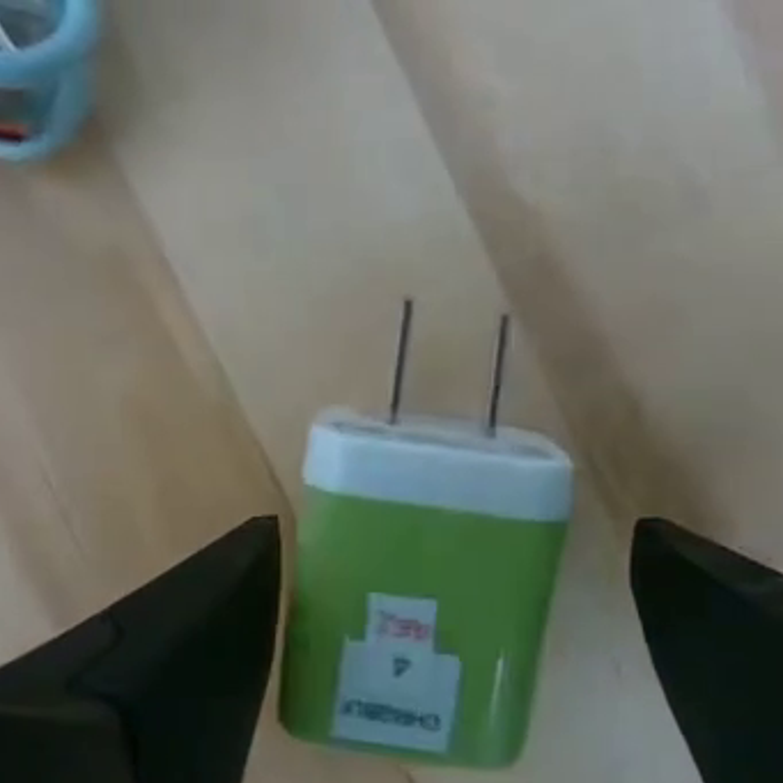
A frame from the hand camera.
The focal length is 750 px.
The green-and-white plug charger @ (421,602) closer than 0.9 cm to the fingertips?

no

